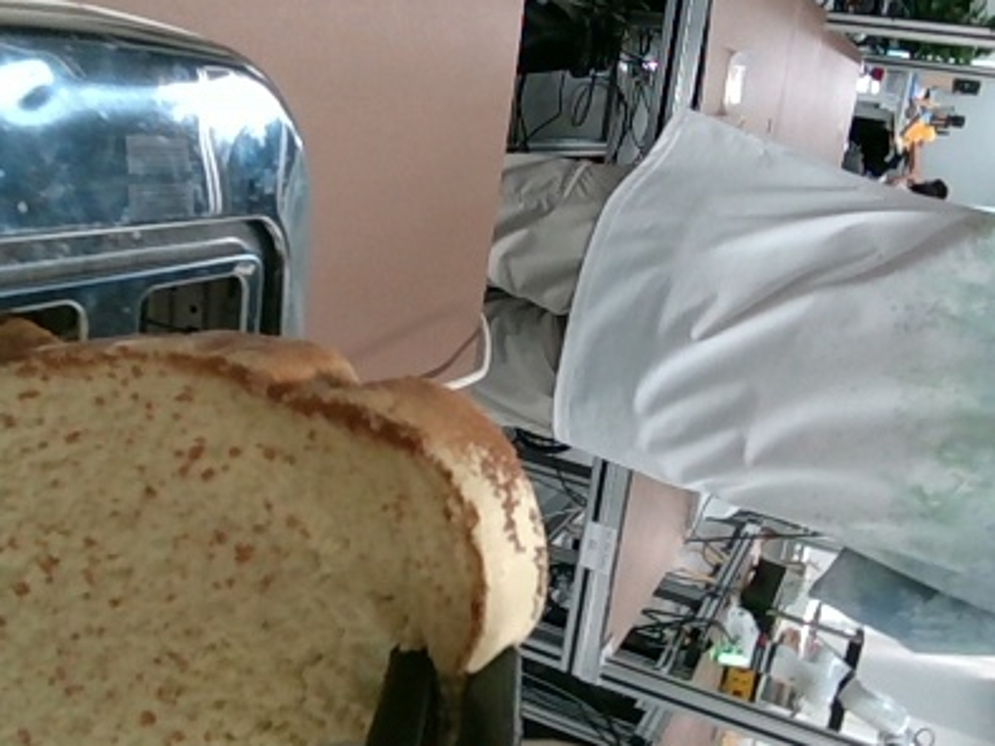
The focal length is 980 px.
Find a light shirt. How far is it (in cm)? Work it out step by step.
Position in the image: (892, 386)
Endpoints: (928, 197), (928, 648)
Apparent size = 648 - 197 = 451 px
Physical size ≈ 51.9 cm
Depth = focal length · physical size / apparent size = 980 · 51.9 / 451 = 112.8 cm
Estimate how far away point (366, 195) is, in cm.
61.7
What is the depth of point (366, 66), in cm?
58.5
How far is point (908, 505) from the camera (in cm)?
106.0
